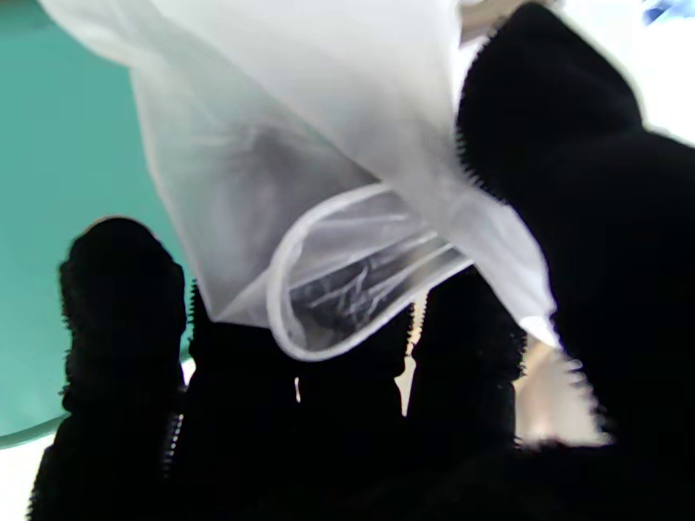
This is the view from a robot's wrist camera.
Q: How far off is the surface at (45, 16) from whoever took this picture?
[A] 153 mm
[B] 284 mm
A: [A]
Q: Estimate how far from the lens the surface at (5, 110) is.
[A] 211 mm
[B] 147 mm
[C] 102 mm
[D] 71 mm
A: [B]
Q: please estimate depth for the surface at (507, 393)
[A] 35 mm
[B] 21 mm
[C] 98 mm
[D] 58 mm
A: [C]
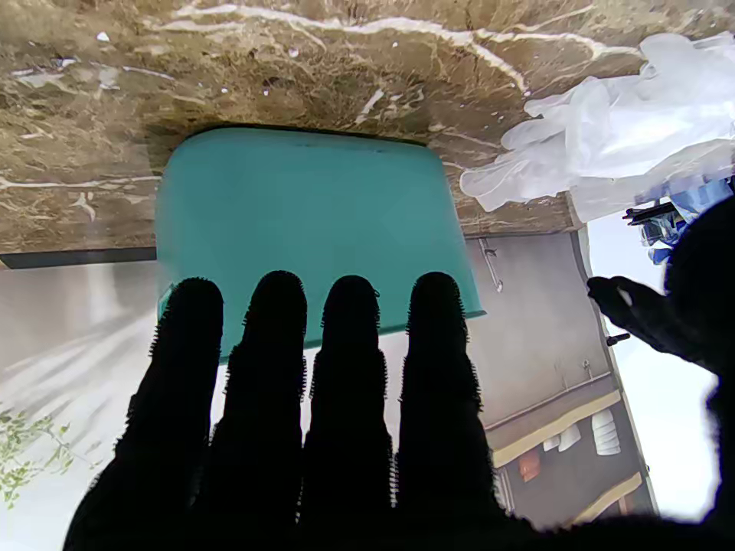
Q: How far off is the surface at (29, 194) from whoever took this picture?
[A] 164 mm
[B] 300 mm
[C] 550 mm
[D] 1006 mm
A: [B]
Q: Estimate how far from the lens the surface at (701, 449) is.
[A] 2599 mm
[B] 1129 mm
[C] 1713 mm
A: [B]
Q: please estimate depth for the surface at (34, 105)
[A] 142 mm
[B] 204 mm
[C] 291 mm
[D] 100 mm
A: [B]
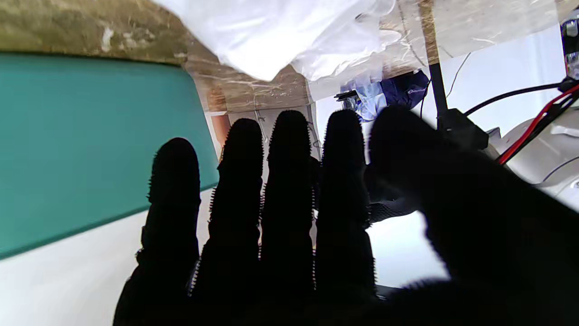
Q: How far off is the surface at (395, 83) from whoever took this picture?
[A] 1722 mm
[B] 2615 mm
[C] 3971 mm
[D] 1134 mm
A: [D]
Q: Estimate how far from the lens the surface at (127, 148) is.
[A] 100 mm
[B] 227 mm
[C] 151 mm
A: [B]
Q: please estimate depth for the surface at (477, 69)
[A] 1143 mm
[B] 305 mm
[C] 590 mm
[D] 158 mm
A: [A]
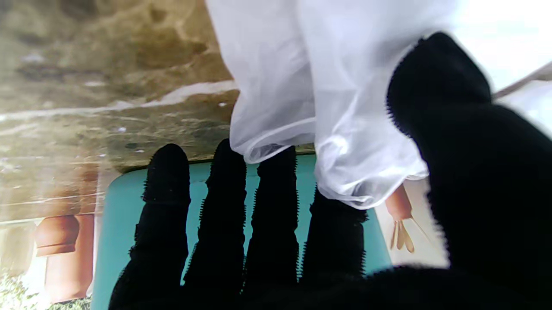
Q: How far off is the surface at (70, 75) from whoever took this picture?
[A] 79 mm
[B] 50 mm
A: [A]
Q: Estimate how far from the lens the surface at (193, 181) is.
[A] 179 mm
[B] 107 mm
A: [A]
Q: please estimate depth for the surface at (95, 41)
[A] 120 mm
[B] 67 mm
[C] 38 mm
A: [B]
